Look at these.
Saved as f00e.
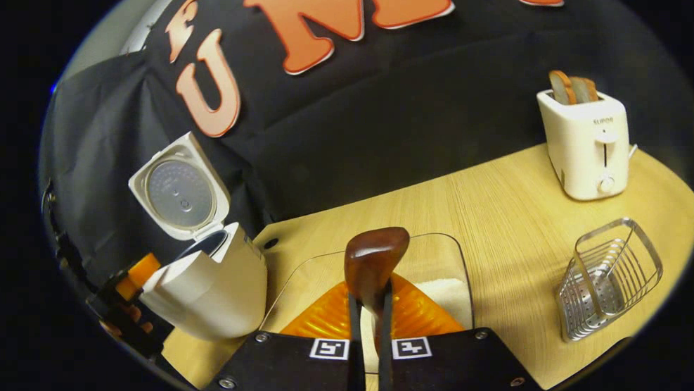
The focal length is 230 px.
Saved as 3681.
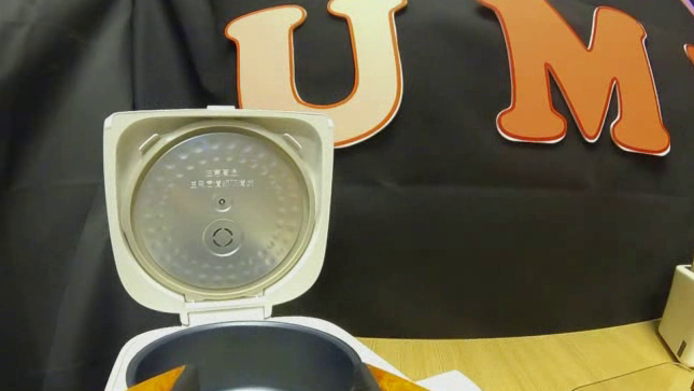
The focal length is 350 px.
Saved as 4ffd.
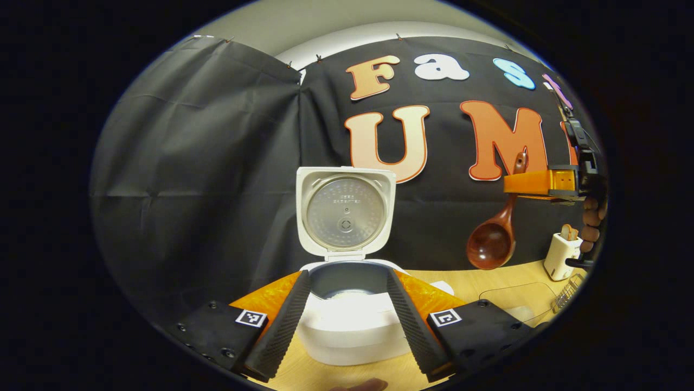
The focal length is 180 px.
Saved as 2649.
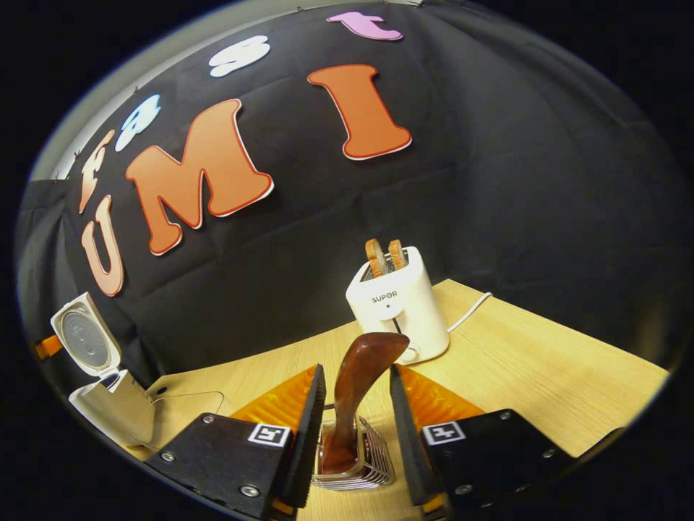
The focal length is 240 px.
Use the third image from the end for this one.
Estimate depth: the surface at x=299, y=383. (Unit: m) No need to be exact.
0.34 meters

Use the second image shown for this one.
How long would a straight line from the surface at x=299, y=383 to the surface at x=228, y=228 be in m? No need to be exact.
0.22 meters

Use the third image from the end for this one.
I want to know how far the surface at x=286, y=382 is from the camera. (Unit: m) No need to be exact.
0.35 meters

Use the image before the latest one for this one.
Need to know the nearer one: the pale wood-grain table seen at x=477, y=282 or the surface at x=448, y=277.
the pale wood-grain table seen at x=477, y=282

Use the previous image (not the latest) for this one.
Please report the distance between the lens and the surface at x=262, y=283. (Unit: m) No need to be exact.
0.57 meters

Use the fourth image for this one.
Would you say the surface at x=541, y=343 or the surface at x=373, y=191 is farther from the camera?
the surface at x=373, y=191

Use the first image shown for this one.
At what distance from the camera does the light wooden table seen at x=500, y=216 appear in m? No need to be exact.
0.33 meters

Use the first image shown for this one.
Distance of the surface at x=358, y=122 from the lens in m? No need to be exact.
0.47 meters

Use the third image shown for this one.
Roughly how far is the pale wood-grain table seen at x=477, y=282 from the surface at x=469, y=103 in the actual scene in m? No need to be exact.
0.70 meters

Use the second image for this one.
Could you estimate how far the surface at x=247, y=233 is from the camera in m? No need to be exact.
0.36 meters

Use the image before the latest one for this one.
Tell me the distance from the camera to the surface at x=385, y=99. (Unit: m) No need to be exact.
0.58 meters

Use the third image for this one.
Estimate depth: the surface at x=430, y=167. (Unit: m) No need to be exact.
0.50 meters

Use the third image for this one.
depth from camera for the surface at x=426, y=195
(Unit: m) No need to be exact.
0.53 meters

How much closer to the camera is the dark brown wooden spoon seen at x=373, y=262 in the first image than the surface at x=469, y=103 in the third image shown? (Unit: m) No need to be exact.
0.30 meters

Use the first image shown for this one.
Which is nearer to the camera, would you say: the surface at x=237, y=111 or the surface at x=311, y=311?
the surface at x=311, y=311

